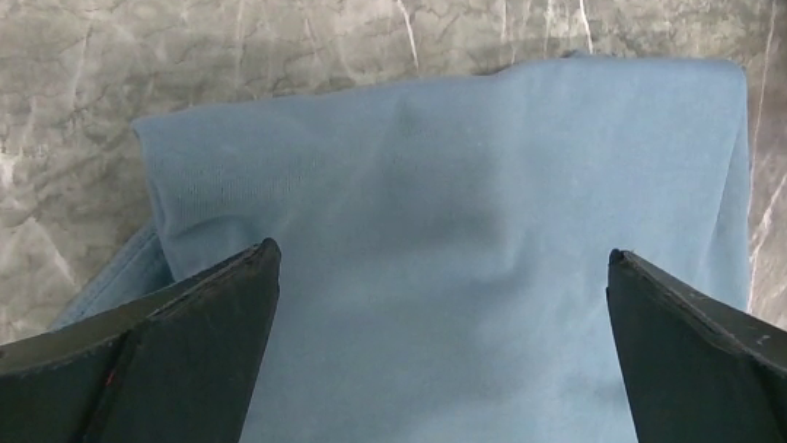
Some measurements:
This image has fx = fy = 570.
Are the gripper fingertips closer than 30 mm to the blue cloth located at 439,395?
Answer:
No.
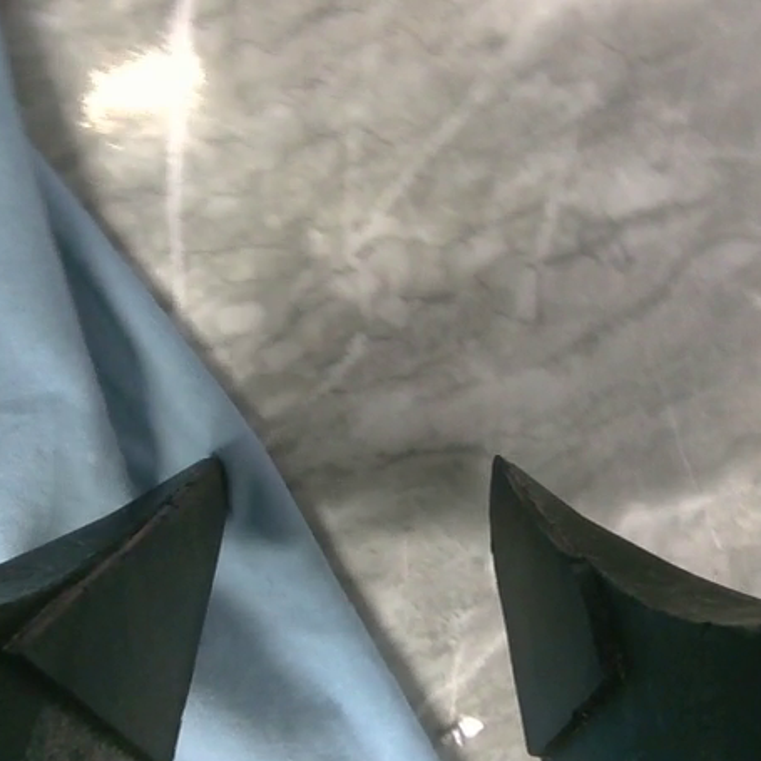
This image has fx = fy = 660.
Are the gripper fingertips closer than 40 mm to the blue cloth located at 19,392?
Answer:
No.
